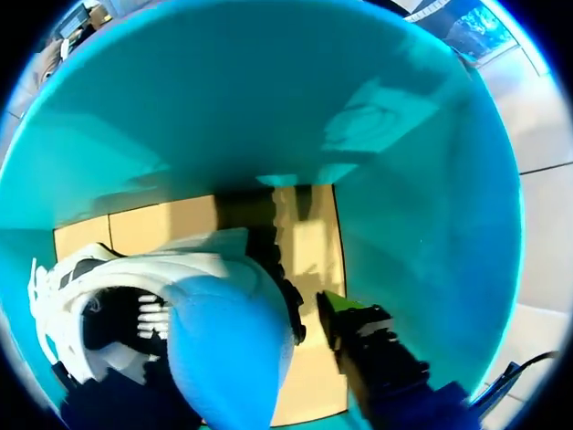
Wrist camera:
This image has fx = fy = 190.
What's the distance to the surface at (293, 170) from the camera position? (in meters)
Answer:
0.114
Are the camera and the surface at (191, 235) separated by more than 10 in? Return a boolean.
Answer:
false
